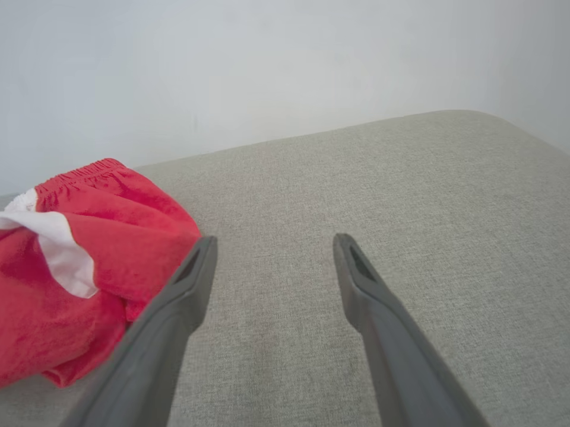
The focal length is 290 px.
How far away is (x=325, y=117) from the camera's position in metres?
0.58

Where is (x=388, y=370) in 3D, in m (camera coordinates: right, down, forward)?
(0.023, 0.036, 0.063)

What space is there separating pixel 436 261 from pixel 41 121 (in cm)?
70.8

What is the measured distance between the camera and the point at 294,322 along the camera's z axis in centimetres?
18.4

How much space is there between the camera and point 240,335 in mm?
183

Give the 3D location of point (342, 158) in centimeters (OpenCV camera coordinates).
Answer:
(6.8, -6.5, 34.7)

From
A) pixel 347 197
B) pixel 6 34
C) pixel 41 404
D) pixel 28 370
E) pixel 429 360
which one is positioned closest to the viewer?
pixel 429 360

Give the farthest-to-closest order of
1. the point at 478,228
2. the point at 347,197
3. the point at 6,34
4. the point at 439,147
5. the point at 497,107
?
the point at 497,107 > the point at 6,34 > the point at 439,147 > the point at 347,197 > the point at 478,228

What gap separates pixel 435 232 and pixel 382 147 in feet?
0.52

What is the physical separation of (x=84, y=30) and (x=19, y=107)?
0.659 feet

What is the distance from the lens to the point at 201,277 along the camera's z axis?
0.09 m

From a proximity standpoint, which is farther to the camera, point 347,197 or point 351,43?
point 351,43

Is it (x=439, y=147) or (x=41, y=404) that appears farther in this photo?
(x=439, y=147)

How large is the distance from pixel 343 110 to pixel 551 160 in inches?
14.14

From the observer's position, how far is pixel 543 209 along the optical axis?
233mm

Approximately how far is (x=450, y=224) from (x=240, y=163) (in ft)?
0.83

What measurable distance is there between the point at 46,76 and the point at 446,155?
65.8 cm

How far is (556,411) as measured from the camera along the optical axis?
129 millimetres

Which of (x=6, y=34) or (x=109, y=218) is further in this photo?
(x=6, y=34)

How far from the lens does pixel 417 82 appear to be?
0.56m

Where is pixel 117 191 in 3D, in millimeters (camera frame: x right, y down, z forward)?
(-134, -17, 234)

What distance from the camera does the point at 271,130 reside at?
1.948ft

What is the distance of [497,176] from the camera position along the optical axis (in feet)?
0.91
